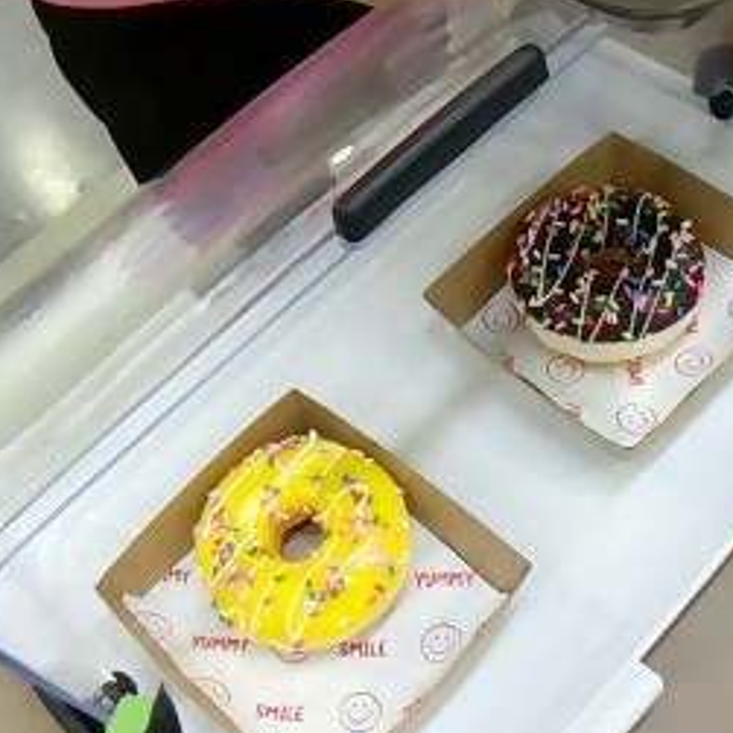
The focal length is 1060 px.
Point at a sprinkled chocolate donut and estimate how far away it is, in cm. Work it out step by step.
Pixel: (608, 261)
Edge pixels: (509, 273), (702, 273)
Size in the image = 702 - 509 = 193 px
Actual size ≈ 9.0 cm
Depth = focal length × actual size / size in the image = 1060 × 9.0 / 193 = 49.4 cm
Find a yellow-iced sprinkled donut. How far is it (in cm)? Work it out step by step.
Pixel: (316, 603)
Edge pixels: (209, 584), (400, 502)
Size in the image = √((400 - 209)² + (584 - 502)²) = 208 px
Actual size ≈ 8.8 cm
Depth = focal length × actual size / size in the image = 1060 × 8.8 / 208 = 44.8 cm
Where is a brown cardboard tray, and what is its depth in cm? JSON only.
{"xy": [167, 538], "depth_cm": 45.3}
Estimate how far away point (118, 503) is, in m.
0.481
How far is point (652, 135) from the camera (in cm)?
57.2
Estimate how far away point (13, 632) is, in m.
0.440
